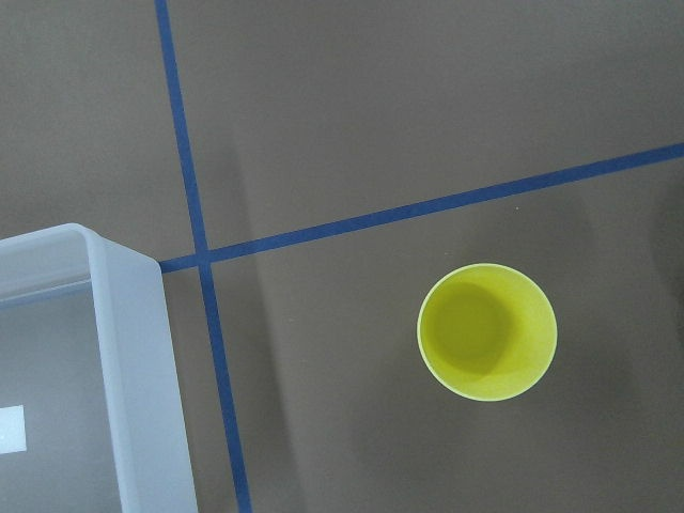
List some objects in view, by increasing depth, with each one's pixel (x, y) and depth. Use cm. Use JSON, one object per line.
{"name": "yellow cup", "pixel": [486, 331], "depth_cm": 35.7}
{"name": "white plastic bin", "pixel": [92, 419], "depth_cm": 38.4}

